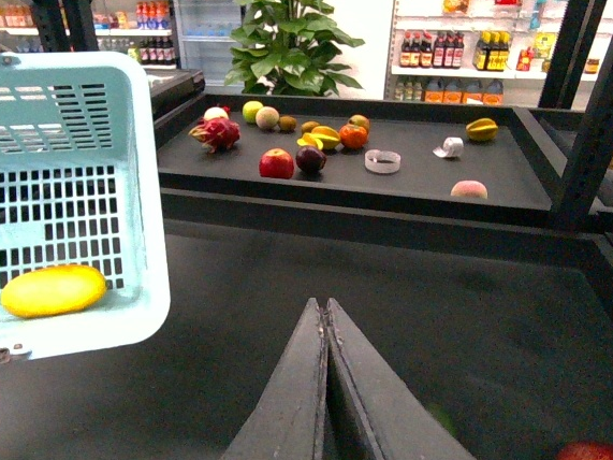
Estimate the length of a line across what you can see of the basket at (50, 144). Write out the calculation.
Physical size ≈ 28.2 cm
Edges: (51, 54), (51, 356)
Size in the image = 356 - 54 = 302 px
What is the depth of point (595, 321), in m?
0.703
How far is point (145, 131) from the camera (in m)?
0.425
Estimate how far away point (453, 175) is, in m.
1.158
